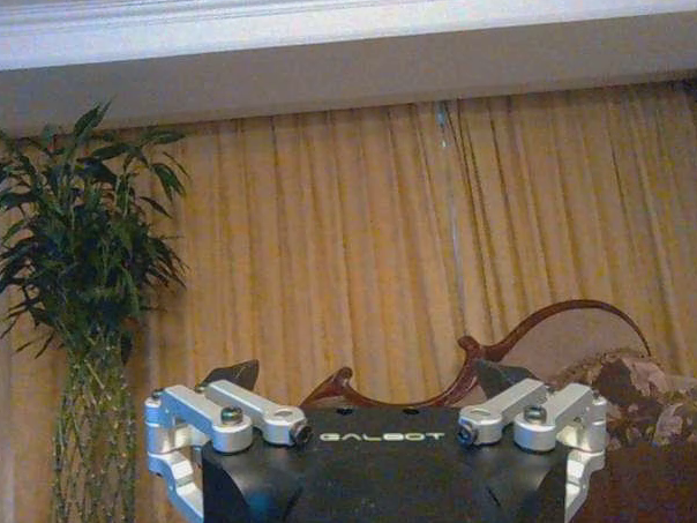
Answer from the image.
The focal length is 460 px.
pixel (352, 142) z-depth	2.6 meters
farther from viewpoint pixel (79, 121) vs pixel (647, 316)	pixel (647, 316)
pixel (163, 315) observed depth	2.5 meters
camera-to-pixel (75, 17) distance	1.9 meters
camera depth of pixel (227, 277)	2.5 meters
